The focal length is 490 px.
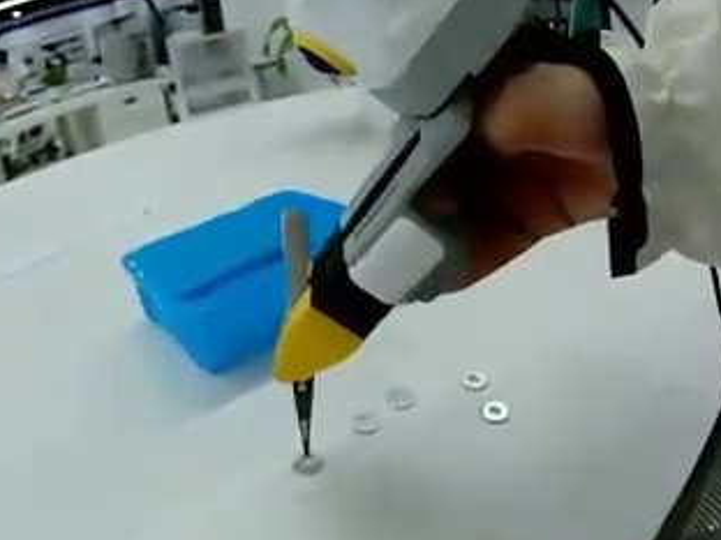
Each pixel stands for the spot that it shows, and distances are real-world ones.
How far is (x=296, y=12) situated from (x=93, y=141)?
2810mm

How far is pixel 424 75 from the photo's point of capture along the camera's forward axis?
0.139 metres

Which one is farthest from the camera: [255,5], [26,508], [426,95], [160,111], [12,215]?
[255,5]

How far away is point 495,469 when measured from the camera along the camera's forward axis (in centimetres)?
22.4

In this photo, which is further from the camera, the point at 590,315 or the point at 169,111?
the point at 169,111

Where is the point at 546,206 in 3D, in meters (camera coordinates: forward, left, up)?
(0.179, -0.073, 0.026)

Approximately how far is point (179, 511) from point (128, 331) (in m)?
0.174

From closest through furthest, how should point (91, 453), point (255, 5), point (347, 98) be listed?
1. point (91, 453)
2. point (347, 98)
3. point (255, 5)

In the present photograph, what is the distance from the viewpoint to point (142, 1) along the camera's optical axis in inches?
177.03

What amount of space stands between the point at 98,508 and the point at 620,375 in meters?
0.316

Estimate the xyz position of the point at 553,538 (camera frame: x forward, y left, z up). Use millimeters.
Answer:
(186, -95, -115)

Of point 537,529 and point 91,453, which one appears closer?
point 537,529

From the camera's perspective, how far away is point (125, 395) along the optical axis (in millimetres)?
271

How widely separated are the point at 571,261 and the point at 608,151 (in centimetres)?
27.5

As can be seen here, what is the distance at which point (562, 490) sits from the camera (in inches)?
8.25

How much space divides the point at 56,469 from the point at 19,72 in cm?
546.2

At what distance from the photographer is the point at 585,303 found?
0.348m

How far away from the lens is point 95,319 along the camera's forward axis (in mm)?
349

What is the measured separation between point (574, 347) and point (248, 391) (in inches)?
8.42

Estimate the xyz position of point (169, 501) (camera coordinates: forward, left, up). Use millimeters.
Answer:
(205, 90, -113)

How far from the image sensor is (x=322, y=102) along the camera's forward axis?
42.57 inches

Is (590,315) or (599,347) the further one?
(590,315)

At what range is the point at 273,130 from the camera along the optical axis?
87.0 cm
